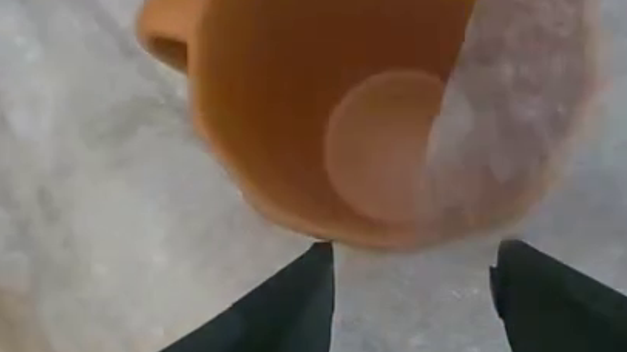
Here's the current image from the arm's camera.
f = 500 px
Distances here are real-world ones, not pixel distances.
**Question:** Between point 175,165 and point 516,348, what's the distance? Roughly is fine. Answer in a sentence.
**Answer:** The distance is about 16 cm.

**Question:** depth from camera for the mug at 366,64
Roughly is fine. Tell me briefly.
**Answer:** Depth: 19 cm.

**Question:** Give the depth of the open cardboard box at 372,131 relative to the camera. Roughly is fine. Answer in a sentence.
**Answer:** I'd need a view that shows the open cardboard box, and this one doesn't.

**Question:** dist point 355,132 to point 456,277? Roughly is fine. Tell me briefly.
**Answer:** Around 7 cm, point to point.

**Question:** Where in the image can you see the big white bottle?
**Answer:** I can't tell, because I don't see any big white bottle.

